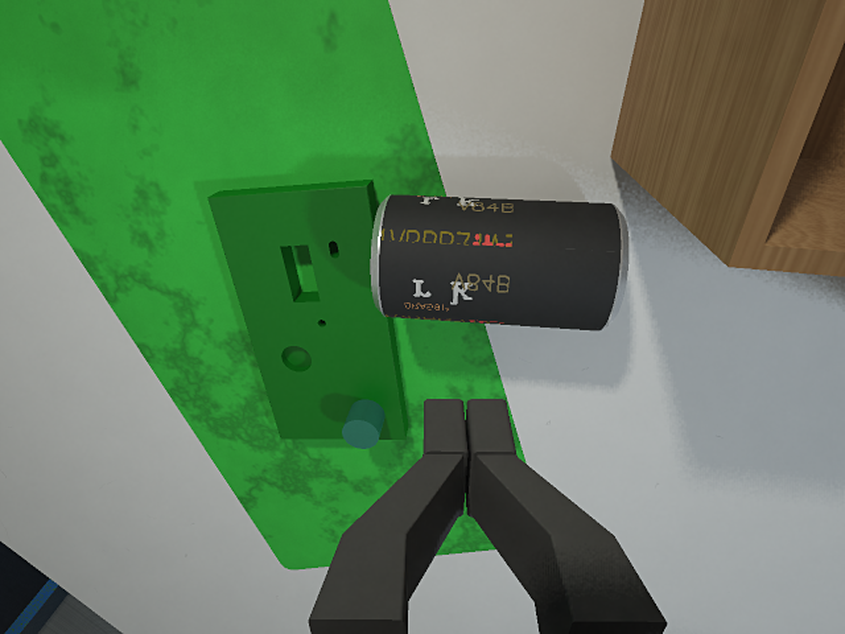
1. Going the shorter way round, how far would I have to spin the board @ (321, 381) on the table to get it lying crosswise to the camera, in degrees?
84
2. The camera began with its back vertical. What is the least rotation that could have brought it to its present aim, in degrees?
61
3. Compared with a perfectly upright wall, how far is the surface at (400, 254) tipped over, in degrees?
65
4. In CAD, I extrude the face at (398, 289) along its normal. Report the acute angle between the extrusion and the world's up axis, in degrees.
7
